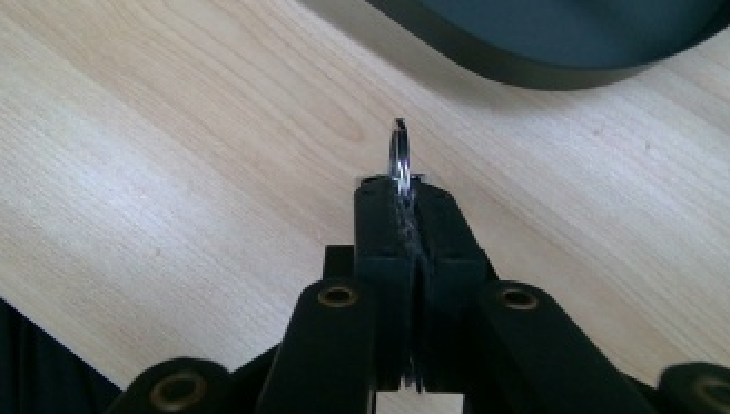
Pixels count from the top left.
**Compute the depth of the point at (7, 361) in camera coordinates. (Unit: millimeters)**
Approx. 209 mm.

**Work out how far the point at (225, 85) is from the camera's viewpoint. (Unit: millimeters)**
Approx. 190 mm.

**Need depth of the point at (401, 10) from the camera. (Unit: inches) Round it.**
Approx. 7 in.

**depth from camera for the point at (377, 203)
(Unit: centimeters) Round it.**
Approx. 10 cm.

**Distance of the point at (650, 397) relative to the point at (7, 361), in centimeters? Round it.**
Approx. 25 cm.

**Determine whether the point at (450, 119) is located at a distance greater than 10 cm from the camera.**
Yes.

